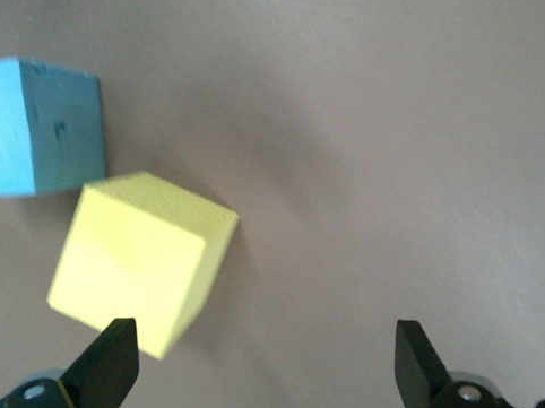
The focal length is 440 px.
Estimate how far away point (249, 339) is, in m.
0.258
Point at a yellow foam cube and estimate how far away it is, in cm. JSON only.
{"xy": [146, 244], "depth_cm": 19.0}
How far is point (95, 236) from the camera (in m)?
0.192
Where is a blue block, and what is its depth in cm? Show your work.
Pixel: (15, 123)
Edges: (11, 57), (17, 194)
Size in the image = √((17 − 11)² + (194 − 57)²) = 137 px
Physical size ≈ 6.1 cm
Distance = focal length × physical size / size in the image = 440 × 6.1 / 137 = 19.6 cm
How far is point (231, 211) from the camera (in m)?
0.247
